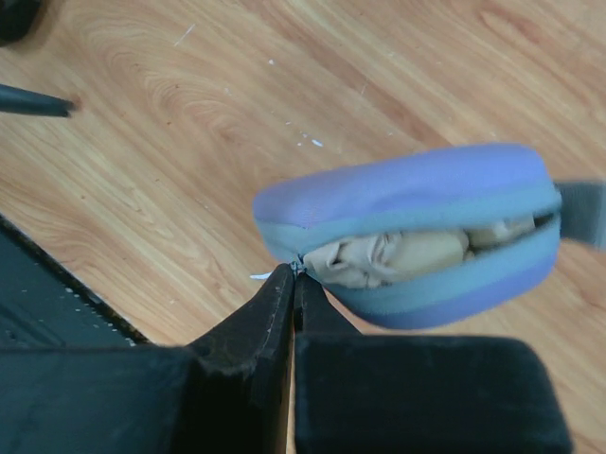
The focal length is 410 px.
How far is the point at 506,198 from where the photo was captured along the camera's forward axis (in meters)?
0.106

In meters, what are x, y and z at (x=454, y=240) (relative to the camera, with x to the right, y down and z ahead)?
(0.041, 0.004, 0.110)

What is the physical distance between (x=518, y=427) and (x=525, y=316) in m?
0.314

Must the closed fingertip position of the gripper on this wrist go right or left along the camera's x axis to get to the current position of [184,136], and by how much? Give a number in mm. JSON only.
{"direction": "left", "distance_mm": 90}

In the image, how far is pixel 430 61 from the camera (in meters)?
0.291

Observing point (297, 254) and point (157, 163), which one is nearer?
point (297, 254)

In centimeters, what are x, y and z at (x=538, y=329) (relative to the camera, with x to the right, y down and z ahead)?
(17.7, 7.7, 30.0)

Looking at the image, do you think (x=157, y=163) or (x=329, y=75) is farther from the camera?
(x=157, y=163)

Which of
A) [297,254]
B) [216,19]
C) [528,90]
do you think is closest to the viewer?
[297,254]

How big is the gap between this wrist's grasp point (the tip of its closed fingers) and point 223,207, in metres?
0.184

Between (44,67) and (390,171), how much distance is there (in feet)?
1.093

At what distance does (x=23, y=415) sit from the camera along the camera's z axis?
3.1cm

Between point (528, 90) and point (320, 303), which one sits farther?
point (528, 90)

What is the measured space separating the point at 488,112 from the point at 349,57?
108mm

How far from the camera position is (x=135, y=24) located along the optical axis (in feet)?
1.034

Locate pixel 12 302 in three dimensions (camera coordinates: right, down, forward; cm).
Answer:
(-24.7, 6.4, 34.8)

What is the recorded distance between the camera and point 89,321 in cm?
34.4

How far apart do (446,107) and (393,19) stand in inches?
2.94

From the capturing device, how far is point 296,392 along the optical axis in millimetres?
32

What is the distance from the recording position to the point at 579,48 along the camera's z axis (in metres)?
0.278

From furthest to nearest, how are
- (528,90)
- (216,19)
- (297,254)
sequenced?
(216,19) > (528,90) > (297,254)

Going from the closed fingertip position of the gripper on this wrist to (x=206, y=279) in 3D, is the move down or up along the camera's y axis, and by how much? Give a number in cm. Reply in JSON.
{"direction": "down", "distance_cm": 2.5}

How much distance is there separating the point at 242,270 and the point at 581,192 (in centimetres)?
24.8

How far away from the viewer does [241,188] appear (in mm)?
317

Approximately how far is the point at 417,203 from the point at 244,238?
0.226 meters

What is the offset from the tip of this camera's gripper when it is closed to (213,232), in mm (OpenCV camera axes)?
(-68, -13, 174)

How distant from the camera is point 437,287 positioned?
0.109 m
